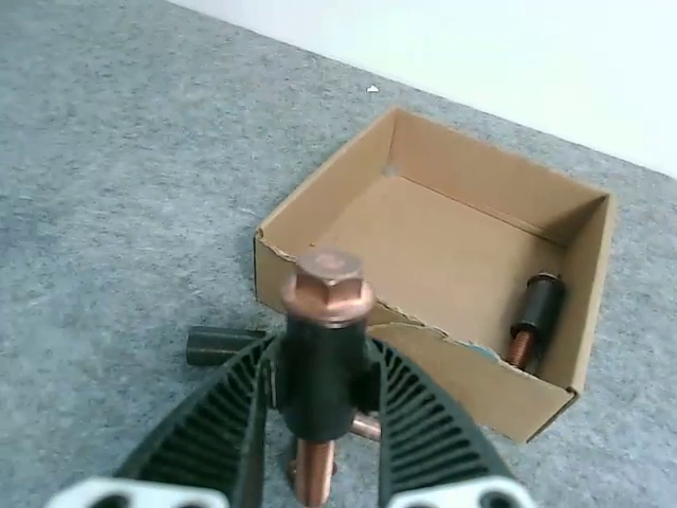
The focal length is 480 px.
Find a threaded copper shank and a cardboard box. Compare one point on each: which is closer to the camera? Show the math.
Threaded copper shank: pixel (313, 457), depth ~ 12.0 cm
Cardboard box: pixel (452, 219), depth ~ 32.8 cm
Comparison: 12.0 < 32.8
Closer to the camera: threaded copper shank
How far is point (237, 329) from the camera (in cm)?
22.9
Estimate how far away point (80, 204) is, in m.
0.289
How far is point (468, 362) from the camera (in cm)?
20.3
